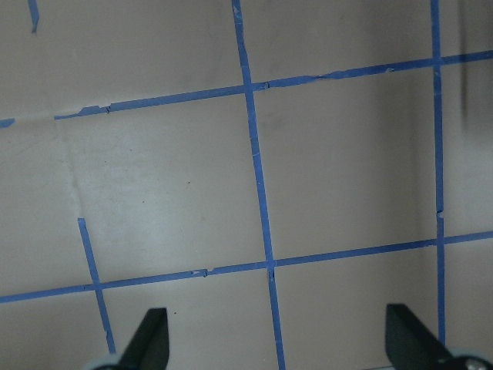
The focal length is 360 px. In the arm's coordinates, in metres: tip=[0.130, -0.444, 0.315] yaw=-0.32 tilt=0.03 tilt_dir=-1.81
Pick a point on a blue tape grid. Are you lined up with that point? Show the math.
Blue tape grid: at (96, 285)
Spot straight below the gripper: (256, 193)
Offset right in the image ≈ -0.229 m
Offset up in the image ≈ -0.129 m
Image right, in the arm's axes = (cos(yaw), sin(yaw)) = (cos(-0.32), sin(-0.32)) = (0.949, -0.315)
Image up, in the arm's axes = (-sin(yaw), cos(yaw)) = (0.315, 0.949)
Move = offset right × image right + offset up × image up = -0.229 × (0.949, -0.315) + (-0.129) × (0.315, 0.949) = (-0.258, -0.050) m
Target = tip + move = (0.130, -0.444) + (-0.258, -0.050) = (-0.128, -0.494) m
Distance to move = √((-0.258)² + (-0.050)²) = 0.263 m
Lined up (within 0.02 m)? 0.263 ≥ 0.02, so no
